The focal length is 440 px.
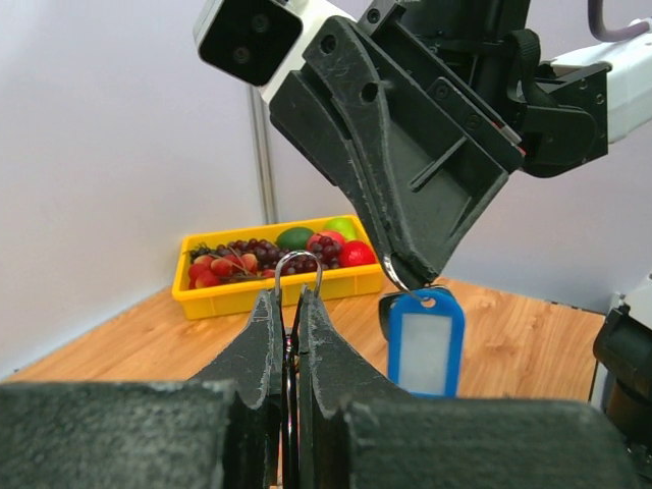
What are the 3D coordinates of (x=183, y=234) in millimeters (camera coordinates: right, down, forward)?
(-298, -20, 905)

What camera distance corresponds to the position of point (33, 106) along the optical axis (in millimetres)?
623

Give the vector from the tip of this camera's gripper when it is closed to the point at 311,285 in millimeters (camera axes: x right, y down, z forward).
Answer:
(-14, 50, 589)

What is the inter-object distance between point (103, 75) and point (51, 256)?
309 millimetres

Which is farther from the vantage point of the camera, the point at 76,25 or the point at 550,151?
the point at 76,25

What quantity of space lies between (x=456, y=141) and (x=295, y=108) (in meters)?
0.071

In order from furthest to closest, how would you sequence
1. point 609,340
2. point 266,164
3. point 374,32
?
point 266,164
point 609,340
point 374,32

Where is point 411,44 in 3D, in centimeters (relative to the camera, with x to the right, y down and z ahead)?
(3.7, -8.9, 19.8)

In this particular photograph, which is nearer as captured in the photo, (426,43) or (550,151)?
(426,43)

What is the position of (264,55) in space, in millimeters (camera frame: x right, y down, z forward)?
(-31, -95, 219)

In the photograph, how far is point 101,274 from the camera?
2.495 feet

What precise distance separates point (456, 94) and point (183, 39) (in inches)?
30.83

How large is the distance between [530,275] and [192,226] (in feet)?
2.192

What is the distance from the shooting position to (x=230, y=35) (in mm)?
208

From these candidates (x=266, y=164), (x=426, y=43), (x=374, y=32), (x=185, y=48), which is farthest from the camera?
(x=266, y=164)

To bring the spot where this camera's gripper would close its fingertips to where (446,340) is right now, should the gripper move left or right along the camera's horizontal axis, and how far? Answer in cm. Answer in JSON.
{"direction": "right", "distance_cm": 4.7}

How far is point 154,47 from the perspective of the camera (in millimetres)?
769

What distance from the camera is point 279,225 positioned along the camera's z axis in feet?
3.107

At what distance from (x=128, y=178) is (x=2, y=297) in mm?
281

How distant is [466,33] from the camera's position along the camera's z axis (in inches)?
9.56

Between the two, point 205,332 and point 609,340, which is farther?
point 205,332

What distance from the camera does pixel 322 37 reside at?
0.611 ft

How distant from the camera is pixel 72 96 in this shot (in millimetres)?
668

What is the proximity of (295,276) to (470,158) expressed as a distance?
57.0 centimetres

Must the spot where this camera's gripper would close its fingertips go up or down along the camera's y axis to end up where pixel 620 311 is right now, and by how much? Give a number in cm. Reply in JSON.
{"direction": "down", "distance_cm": 4.8}

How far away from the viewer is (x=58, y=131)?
660mm

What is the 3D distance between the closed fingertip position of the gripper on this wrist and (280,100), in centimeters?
10.1
